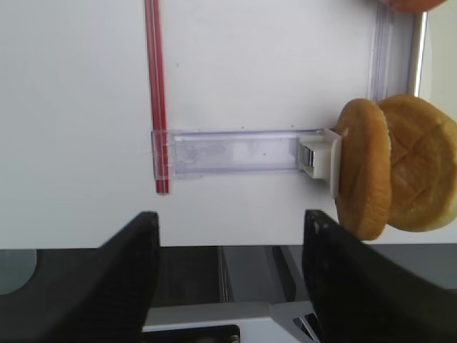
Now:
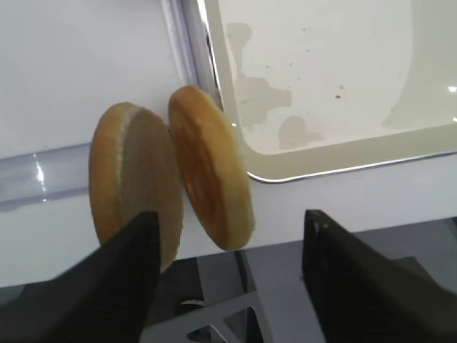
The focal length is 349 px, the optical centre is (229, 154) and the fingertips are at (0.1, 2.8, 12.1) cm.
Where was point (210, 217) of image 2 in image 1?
[409, 202]
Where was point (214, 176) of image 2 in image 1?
[451, 163]
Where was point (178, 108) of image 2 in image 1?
[402, 109]
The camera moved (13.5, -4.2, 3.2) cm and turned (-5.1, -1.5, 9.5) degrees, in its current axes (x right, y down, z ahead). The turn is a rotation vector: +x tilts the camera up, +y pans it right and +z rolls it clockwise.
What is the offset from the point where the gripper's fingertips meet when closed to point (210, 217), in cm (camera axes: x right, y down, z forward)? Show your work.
Match in image 1: (409, 202)
Lens distortion: small
With the camera's turn undone = (409, 202) rotated by (5.1, 1.5, -9.5) degrees = (423, 140)
Parallax in x = 423 − 210 = 213 px
Pixels from centre = 423 − 229 = 194 px
Depth = (focal length × move right − pixels from centre × move ahead) ÷ parallax = (349 × 13.5 − 194 × 3.2) ÷ 213 = (4711.5 − 620.8) ÷ 213 = 4090.7 ÷ 213 = 19.2 cm
Right of the camera = (x − centre x) × depth ÷ focal length = (210 − 229) × 19.2 ÷ 349 = -1.0 cm
Down from the camera = (y − centre y) × depth ÷ focal length = (217 − 154) × 19.2 ÷ 349 = 3.5 cm
Offset = (right, down, depth) − fingertips = (-1.0, 3.5, 19.2) − (0.1, 2.8, 12.1) = (-1.1, 0.7, 7.1) cm
Between the fingers? no
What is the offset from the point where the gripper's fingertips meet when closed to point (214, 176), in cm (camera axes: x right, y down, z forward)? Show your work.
Match in image 1: (451, 163)
Lens distortion: small
With the camera's turn undone = (451, 163) rotated by (5.1, 1.5, -9.5) degrees = (461, 93)
Parallax in x = 461 − 214 = 247 px
Pixels from centre = 461 − 229 = 232 px
Depth = (focal length × move right − pixels from centre × move ahead) ÷ parallax = (349 × 13.5 − 232 × 3.2) ÷ 247 = (4711.5 − 742.4) ÷ 247 = 3969.1 ÷ 247 = 16.1 cm
Right of the camera = (x − centre x) × depth ÷ focal length = (214 − 229) × 16.1 ÷ 349 = -0.7 cm
Down from the camera = (y − centre y) × depth ÷ focal length = (176 − 154) × 16.1 ÷ 349 = 1.0 cm
Offset = (right, down, depth) − fingertips = (-0.7, 1.0, 16.1) − (0.1, 2.8, 12.1) = (-0.8, -1.8, 4.0) cm
Between the fingers? no
